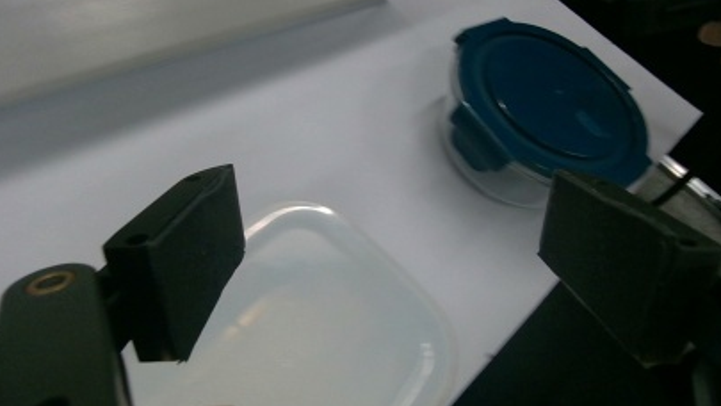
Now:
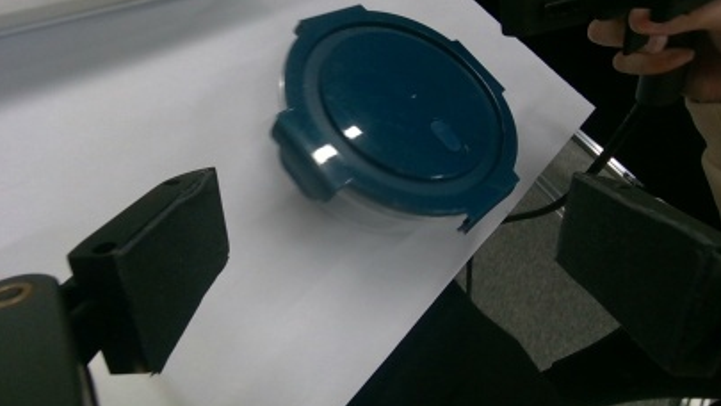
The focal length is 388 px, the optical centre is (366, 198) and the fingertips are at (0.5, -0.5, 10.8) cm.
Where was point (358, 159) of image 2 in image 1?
[525, 139]
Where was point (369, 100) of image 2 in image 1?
[526, 94]
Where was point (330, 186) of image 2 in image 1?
[505, 157]
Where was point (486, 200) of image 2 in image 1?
[626, 177]
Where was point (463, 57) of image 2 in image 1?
[592, 61]
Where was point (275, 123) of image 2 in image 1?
[455, 109]
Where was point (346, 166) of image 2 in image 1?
[517, 143]
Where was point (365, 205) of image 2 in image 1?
[528, 177]
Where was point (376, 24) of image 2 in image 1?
[519, 33]
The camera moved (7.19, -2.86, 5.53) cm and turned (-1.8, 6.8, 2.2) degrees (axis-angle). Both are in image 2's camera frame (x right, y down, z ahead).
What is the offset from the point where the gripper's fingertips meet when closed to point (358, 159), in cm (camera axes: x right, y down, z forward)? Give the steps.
Match in image 1: (525, 139)
Lens distortion: small
Without the rotation = (525, 139) rotated by (1.8, -6.8, -2.2) degrees = (472, 124)
Disparity in x = 472 - 358 = 114 px
Pixels from centre = 472 - 366 = 106 px
Depth = (focal length * move right - pixels from centre * move ahead) / disparity = (388 * 7.19 - 106 * 5.53) / 114 = (2789.72 - 586.18) / 114 = 2203.54 / 114 = 19.3 cm
Right of the camera = (x - centre x) * depth / focal length = (358 - 366) * 19.3 / 388 = -0.4 cm
Down from the camera = (y - centre y) * depth / focal length = (159 - 198) * 19.3 / 388 = -1.9 cm
From the fingertips = (right, down, depth) - fingertips = (-0.4, -1.9, 19.3) - (0.5, -0.5, 10.8) = (-0.9, -1.4, 8.5) cm
Is that point where the fingertips would close? no
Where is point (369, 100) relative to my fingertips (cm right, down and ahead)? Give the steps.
Match in image 1: (526, 94)
Lens distortion: small
Without the rotation = (526, 94) rotated by (1.8, -6.8, -2.2) degrees = (471, 80)
Disparity in x = 471 - 369 = 102 px
Pixels from centre = 471 - 366 = 105 px
Depth = (focal length * move right - pixels from centre * move ahead) / disparity = (388 * 7.19 - 105 * 5.53) / 102 = (2789.72 - 580.65) / 102 = 2209.07 / 102 = 21.7 cm
Right of the camera = (x - centre x) * depth / focal length = (369 - 366) * 21.7 / 388 = 0.2 cm
Down from the camera = (y - centre y) * depth / focal length = (100 - 198) * 21.7 / 388 = -5.5 cm
From the fingertips = (right, down, depth) - fingertips = (0.2, -5.5, 21.7) - (0.5, -0.5, 10.8) = (-0.3, -5.0, 10.9) cm
Is that point where the fingertips would close? no
